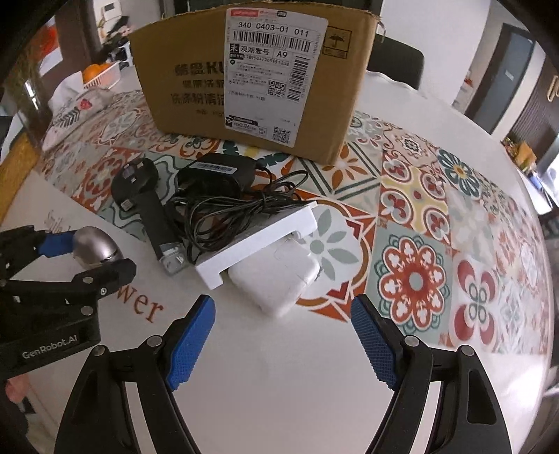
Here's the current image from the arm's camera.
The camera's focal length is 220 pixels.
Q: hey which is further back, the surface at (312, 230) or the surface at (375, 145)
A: surface at (375, 145)
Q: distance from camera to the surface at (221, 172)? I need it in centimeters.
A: 14.5
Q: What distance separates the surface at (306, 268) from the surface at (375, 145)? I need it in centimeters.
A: 19.9
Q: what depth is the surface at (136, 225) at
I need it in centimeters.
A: 16.8
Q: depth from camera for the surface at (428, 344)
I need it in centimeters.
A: 13.1
